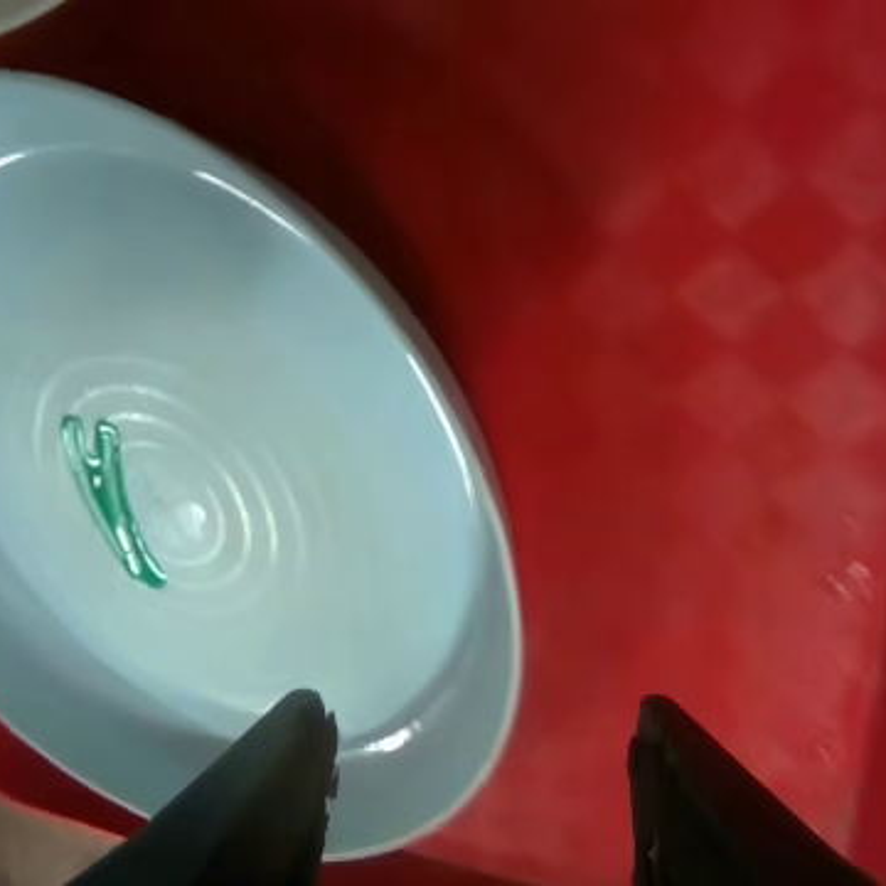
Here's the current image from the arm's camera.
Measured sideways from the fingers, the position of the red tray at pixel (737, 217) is 4.0 cm right.
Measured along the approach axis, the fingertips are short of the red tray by 5.4 cm.
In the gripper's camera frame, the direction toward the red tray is up.
